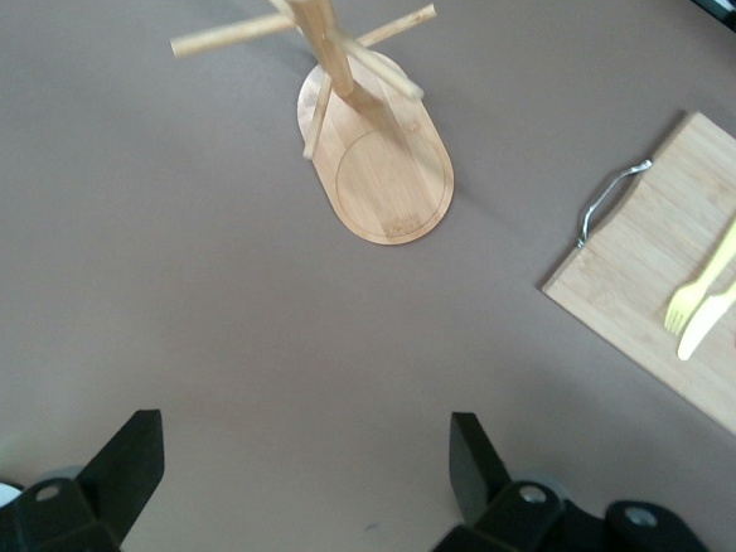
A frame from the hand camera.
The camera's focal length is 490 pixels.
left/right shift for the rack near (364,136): 4.0 cm to the right
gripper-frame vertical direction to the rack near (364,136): up
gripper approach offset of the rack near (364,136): 38.6 cm
